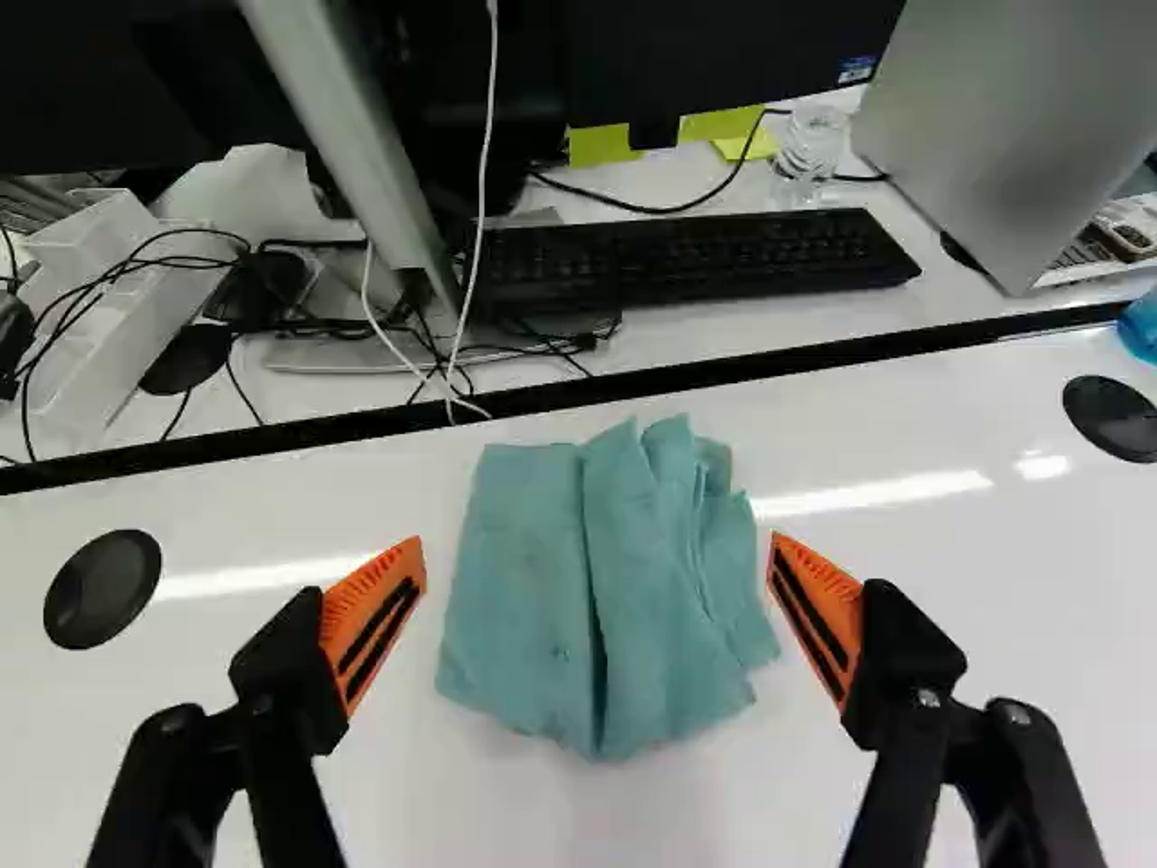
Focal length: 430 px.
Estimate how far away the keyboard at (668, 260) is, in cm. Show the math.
Physical size ≈ 41.2 cm
Edges: (477, 275), (895, 243)
Size in the image = √((895 − 477)² + (275 − 243)²) = 419 px
Depth = focal length × physical size / size in the image = 430 × 41.2 / 419 = 42.3 cm
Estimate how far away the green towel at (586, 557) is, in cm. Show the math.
Physical size ≈ 19.6 cm
Edges: (567, 446), (623, 759)
Size in the image = √((623 − 567)² + (759 − 446)²) = 318 px
Depth = focal length × physical size / size in the image = 430 × 19.6 / 318 = 26.5 cm
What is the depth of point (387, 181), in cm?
27.6
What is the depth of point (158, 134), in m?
0.303
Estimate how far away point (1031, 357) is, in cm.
38.7
